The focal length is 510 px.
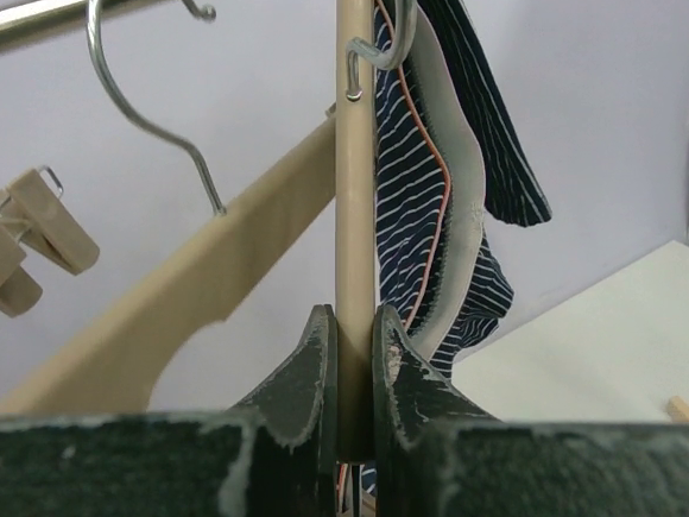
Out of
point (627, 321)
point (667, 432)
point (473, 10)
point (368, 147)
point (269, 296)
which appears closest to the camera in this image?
point (667, 432)

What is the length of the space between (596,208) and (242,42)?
0.53m

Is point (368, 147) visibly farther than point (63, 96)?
No

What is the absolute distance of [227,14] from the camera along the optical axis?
1.469 ft

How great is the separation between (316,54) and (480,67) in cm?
36.3

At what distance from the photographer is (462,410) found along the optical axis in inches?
3.04

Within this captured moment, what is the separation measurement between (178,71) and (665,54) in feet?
1.94

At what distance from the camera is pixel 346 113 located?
0.438 feet

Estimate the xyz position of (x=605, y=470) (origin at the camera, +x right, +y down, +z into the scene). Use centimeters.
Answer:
(1.7, 1.3, 3.2)

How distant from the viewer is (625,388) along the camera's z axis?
2.015 ft

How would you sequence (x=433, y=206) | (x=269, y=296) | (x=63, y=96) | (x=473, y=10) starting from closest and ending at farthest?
(x=433, y=206), (x=63, y=96), (x=473, y=10), (x=269, y=296)

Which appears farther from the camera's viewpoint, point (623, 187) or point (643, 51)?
point (623, 187)

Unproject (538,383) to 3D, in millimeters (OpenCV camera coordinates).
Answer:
(252, 162, 656)

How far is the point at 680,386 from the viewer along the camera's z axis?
1.955 feet

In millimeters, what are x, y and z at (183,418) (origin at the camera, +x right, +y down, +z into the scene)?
(-11, 11, 36)

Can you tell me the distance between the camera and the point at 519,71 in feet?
1.88

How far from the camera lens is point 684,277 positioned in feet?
2.38

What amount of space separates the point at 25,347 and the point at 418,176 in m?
0.51

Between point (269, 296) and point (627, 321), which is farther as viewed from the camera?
point (627, 321)

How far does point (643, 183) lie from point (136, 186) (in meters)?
0.67

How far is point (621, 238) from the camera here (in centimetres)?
75.7

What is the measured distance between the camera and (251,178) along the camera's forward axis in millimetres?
526

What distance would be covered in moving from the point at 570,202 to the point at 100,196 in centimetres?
57.4
